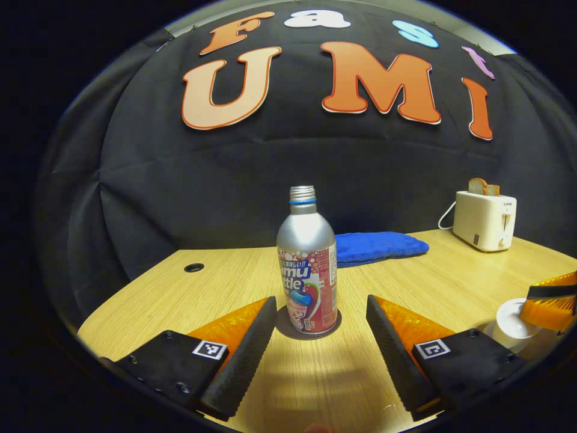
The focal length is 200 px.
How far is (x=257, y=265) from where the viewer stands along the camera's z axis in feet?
1.38

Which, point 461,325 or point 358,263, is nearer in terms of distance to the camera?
point 461,325

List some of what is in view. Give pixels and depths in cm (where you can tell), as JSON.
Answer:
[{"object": "dark round coaster", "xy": [309, 335], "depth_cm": 19.1}, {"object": "wooden table", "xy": [455, 282], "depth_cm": 22.6}, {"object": "water bottle", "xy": [306, 261]}, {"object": "teacup", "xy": [511, 325]}]

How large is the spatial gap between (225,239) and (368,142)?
47.6 centimetres

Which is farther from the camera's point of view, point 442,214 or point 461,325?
point 442,214

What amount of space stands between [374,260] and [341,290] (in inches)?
5.38

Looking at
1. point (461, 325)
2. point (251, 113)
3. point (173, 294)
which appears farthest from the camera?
point (251, 113)

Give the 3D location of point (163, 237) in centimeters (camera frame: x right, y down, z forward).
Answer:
(-38.9, 6.8, 49.9)

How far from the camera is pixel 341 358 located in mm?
147

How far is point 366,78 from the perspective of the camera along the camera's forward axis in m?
0.35

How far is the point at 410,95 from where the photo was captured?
0.35 meters

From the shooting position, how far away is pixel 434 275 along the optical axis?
27.0 centimetres

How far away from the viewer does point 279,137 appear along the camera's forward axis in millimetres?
424

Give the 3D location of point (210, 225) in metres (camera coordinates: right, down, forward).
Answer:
(-0.216, 0.028, 0.497)

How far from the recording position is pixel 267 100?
0.39 metres

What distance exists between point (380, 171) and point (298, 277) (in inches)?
16.09

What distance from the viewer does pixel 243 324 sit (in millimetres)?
103

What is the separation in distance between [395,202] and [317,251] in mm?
426
